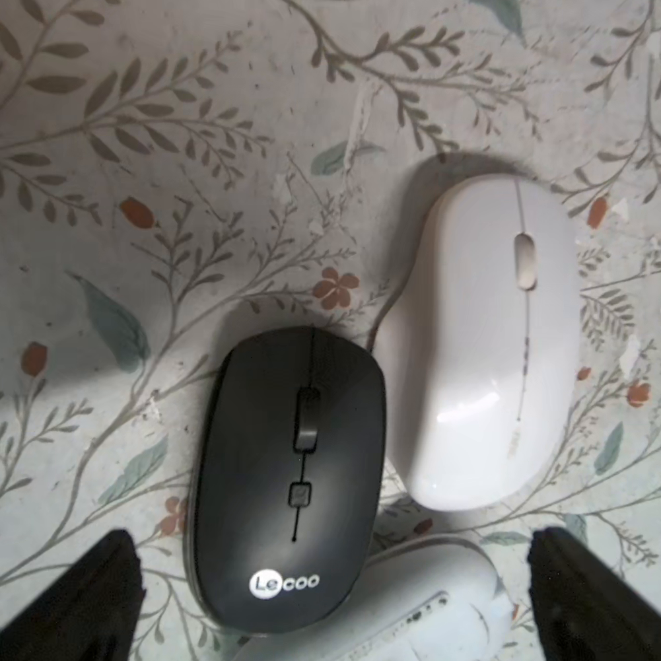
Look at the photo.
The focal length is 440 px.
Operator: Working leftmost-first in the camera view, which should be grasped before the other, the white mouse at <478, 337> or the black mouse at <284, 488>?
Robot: The black mouse
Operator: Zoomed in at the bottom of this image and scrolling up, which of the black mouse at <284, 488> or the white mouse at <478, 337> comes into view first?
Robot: The black mouse
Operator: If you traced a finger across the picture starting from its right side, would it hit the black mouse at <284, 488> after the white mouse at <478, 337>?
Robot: Yes
